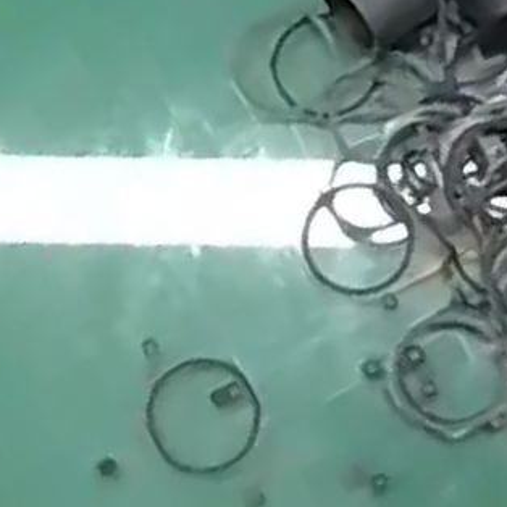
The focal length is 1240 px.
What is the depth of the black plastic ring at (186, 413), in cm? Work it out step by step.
Edge pixels: (203, 355), (203, 475)
Real size ≈ 3.6 cm
Apparent size = 475 - 355 = 120 px
Distance from the camera = focal length · real size / apparent size = 1240 · 3.6 / 120 = 37.2 cm
